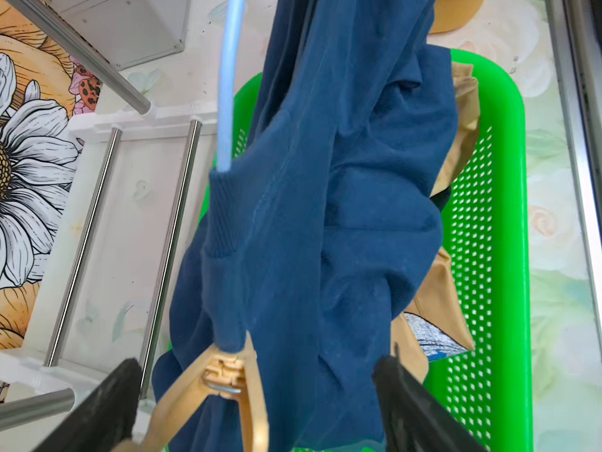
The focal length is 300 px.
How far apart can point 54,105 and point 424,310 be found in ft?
2.09

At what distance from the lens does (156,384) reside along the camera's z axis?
0.819 feet

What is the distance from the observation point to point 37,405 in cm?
28.5

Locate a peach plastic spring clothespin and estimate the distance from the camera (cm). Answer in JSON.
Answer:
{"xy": [237, 380], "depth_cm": 10.2}

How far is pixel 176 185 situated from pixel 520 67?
451mm

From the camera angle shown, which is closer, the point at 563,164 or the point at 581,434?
the point at 581,434

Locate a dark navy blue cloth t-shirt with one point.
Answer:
(329, 181)

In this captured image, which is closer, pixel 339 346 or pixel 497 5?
pixel 339 346

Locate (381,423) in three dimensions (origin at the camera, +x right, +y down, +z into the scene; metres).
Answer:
(0.050, 0.121, 0.211)

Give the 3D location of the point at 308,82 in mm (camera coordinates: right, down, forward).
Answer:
(2, -49, 108)

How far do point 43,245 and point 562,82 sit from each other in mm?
760

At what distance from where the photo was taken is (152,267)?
1.346 feet

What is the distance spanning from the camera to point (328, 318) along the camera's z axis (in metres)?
0.21

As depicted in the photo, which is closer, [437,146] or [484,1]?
[437,146]

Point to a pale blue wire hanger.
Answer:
[230, 66]

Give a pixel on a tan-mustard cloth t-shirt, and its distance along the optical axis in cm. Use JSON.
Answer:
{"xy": [443, 291], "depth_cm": 22.7}

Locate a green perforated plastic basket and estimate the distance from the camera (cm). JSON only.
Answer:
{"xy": [489, 227], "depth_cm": 24.4}

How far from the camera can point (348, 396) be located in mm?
203

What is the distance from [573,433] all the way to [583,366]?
5.0 cm

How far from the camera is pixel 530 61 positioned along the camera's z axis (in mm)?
360

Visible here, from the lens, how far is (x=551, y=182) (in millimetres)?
329

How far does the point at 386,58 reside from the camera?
195 mm
